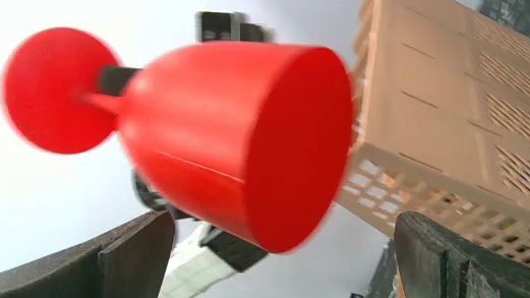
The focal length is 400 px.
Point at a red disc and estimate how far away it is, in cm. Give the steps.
Pixel: (55, 66)
Edges: (56, 151), (62, 28)
Apparent size = sqrt((62 - 56)**2 + (151 - 28)**2) = 123 px
Real size ~ 7.2 cm
Distance from the camera = focal length * real size / apparent size = 400 * 7.2 / 123 = 23.4 cm
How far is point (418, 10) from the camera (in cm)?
47.6
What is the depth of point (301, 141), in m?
0.148
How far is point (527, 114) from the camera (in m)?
0.434
